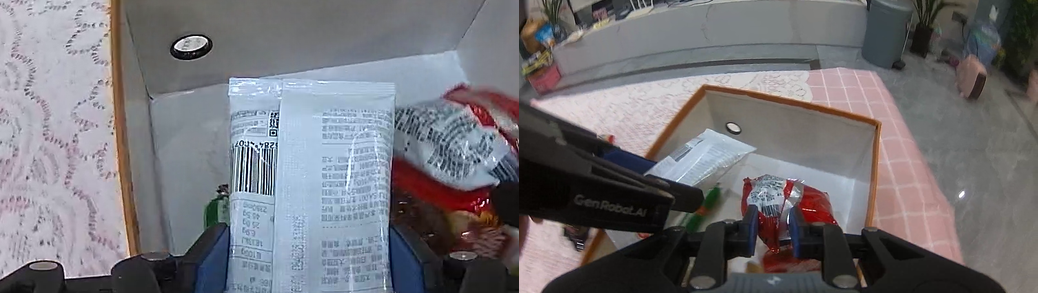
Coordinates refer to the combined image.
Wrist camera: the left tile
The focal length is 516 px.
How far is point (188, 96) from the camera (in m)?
0.30
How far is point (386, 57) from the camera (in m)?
0.33
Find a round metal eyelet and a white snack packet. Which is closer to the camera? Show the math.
Round metal eyelet: at (191, 46), depth ≈ 26.2 cm
White snack packet: at (312, 204), depth ≈ 14.3 cm
Compare the depths: 14.3 < 26.2
Closer to the camera: white snack packet
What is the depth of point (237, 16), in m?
0.25
